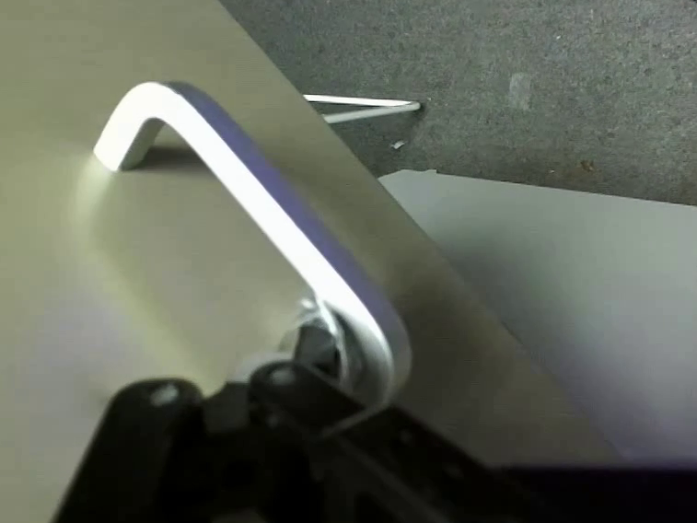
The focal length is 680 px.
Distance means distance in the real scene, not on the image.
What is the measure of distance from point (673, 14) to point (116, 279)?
122.5cm

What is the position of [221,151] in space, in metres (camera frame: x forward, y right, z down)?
(0.153, -0.028, -0.025)

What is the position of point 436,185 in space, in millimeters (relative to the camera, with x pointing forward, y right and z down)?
(1189, 157, -135)

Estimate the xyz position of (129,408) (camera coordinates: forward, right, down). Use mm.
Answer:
(108, -34, 23)

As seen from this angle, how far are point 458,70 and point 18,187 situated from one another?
1283 millimetres

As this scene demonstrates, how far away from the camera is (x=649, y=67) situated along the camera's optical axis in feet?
3.866

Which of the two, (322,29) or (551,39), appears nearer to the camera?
(551,39)

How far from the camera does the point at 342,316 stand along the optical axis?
141 mm

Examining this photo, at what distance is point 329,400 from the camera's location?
110 millimetres

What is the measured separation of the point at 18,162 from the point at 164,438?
0.368 feet

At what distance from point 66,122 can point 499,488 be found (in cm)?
16.2

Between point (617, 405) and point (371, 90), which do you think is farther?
point (371, 90)

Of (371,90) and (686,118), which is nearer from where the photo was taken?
(686,118)

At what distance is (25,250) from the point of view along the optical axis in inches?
6.57

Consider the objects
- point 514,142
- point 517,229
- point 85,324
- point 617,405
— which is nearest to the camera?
point 85,324

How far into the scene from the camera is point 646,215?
100.7 cm

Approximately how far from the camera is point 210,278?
0.579 feet

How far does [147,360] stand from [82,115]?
0.079 meters

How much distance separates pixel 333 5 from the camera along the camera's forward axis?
1463mm

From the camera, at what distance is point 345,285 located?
14.0 cm

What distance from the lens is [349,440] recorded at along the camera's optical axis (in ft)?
0.303

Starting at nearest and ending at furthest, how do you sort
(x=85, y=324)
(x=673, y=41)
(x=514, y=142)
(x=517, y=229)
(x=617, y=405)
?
(x=85, y=324) < (x=617, y=405) < (x=517, y=229) < (x=673, y=41) < (x=514, y=142)

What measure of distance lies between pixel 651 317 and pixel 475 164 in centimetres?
82.6
